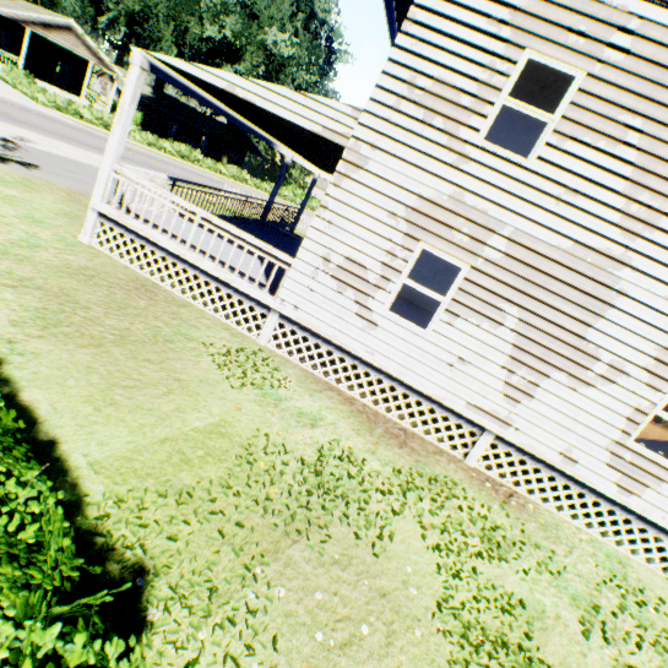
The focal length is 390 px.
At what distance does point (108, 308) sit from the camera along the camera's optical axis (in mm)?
6971

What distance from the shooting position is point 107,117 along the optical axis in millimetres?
29900

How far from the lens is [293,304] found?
8.30 metres

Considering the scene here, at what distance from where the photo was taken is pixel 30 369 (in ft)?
15.8

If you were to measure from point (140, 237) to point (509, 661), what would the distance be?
963 centimetres

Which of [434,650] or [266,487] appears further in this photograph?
[266,487]

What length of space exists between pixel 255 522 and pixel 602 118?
26.1 feet

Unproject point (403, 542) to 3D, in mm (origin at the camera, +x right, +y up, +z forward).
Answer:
(906, -2730, 5404)

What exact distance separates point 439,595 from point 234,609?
2.55m

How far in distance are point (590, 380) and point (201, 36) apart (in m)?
40.9

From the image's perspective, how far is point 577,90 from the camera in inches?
252

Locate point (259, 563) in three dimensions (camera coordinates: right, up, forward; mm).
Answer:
(-773, -2319, 4110)

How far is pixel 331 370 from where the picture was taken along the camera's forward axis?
8.58m

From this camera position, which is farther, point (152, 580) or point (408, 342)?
point (408, 342)

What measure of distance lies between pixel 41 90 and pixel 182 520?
3661 cm

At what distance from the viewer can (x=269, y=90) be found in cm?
738

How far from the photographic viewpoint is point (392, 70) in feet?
22.5

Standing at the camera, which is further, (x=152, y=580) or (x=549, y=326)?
(x=549, y=326)

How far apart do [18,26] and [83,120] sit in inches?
540

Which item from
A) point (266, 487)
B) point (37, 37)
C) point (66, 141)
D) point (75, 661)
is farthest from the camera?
point (37, 37)

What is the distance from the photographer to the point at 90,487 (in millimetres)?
3902

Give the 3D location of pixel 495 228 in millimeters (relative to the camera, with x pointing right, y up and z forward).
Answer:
(2916, 1933, 7152)

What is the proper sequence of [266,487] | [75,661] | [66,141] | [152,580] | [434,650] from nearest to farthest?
[75,661], [152,580], [434,650], [266,487], [66,141]
